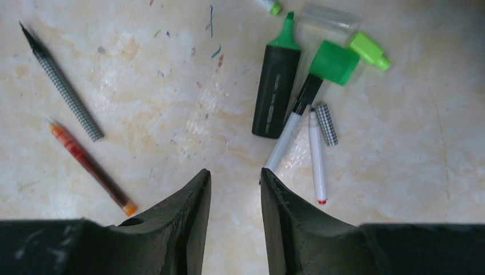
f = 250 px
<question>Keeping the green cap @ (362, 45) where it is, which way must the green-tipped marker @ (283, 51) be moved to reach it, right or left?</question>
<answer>Right.</answer>
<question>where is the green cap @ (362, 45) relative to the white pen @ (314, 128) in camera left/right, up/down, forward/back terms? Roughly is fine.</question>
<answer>Right 3 centimetres, up 6 centimetres, back 2 centimetres.</answer>
